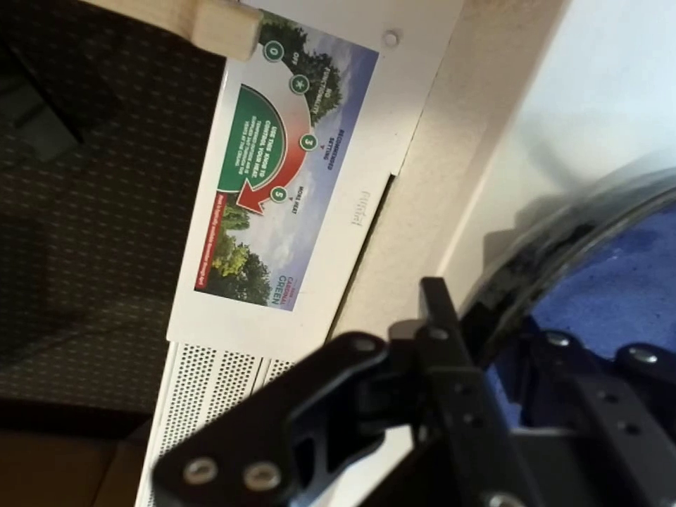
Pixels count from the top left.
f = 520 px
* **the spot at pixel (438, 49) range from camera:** 32.7 cm
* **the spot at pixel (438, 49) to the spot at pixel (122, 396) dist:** 121.3 cm
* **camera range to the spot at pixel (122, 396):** 128.3 cm
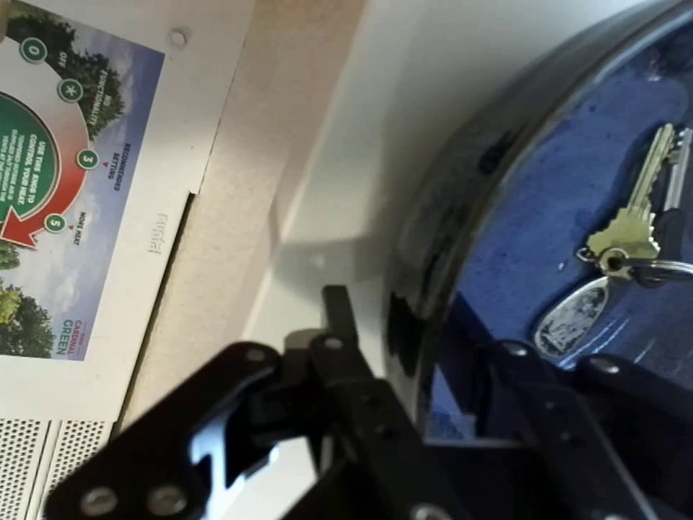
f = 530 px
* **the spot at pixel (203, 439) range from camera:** 9.1 cm
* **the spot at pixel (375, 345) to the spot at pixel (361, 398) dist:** 11.5 cm
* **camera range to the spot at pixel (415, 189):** 18.6 cm
